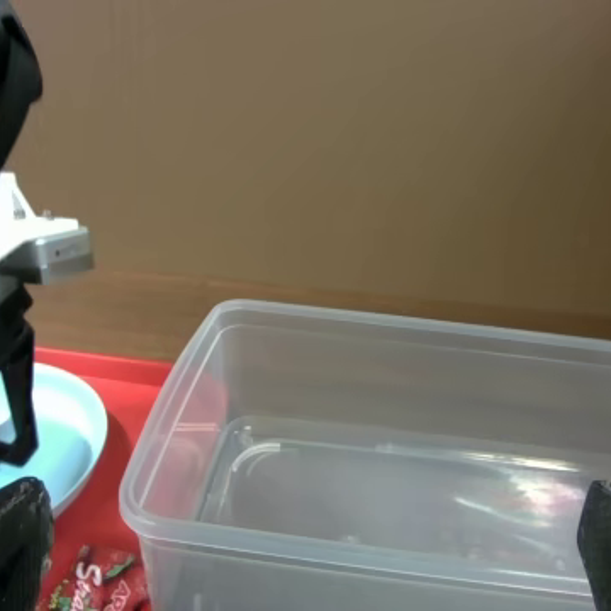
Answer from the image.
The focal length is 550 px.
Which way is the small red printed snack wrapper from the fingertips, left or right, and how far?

10.2 cm left.

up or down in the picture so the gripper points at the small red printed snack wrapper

Down.

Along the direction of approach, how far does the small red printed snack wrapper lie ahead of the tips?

11.0 cm.

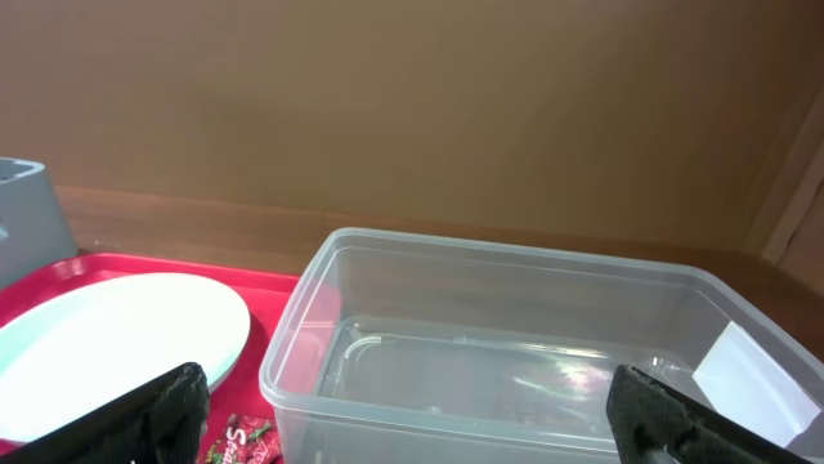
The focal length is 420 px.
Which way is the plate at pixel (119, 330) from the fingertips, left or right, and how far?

24.8 cm left.

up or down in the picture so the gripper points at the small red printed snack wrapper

Down.

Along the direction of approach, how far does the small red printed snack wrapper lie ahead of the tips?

10.9 cm.

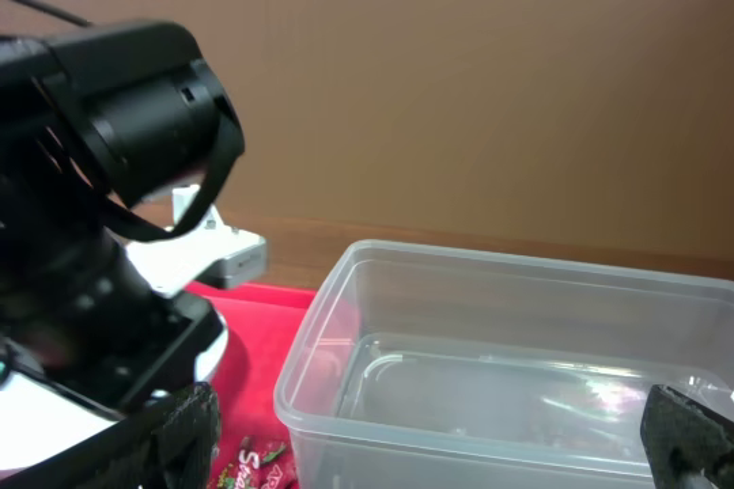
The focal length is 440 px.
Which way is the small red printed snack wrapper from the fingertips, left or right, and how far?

10.2 cm left.

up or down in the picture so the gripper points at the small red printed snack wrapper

Down.

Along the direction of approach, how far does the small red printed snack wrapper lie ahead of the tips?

10.9 cm.

